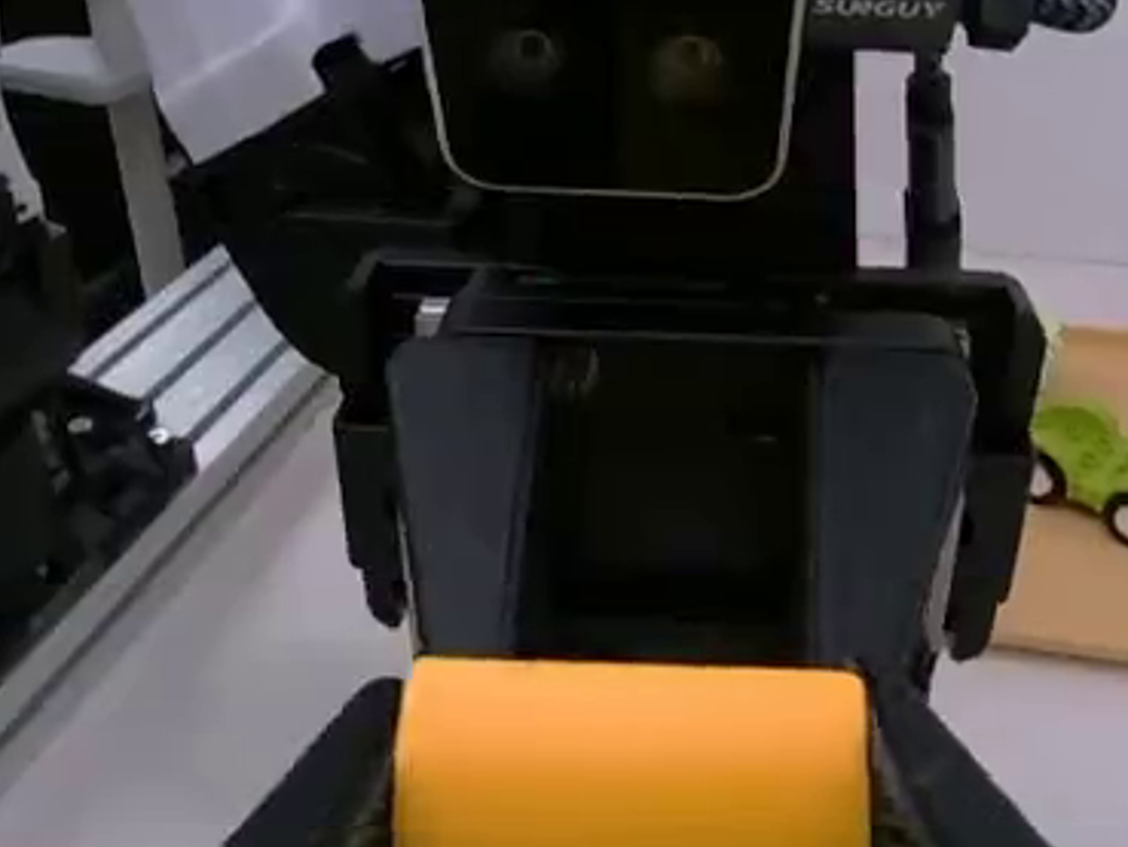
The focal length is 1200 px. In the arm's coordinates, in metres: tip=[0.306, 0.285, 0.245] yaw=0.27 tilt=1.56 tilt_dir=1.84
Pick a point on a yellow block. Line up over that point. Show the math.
Yellow block: at (628, 839)
Spot straight below the gripper: below the image
Offset right in the image ≈ -0.002 m
Offset up in the image ≈ -0.013 m (as if seen from straight overhead; perspective puts the point's pixel above the landing spot)
Image right, in the arm's axes = (cos(yaw), sin(yaw)) = (cos(0.27), sin(0.27)) = (0.964, 0.267)
Image up, in the arm's axes = (-sin(yaw), cos(yaw)) = (-0.267, 0.964)
Move = offset right × image right + offset up × image up = -0.002 × (0.964, 0.267) + (-0.013) × (-0.267, 0.964) = (0.002, -0.013) m
Goal = tip + move = (0.306, 0.285) + (0.002, -0.013) = (0.308, 0.272) m
Distance to move = √(0.002² + (-0.013)²) = 0.013 m
Lined up already (within 0.02 m)? 0.013 < 0.02, so yes
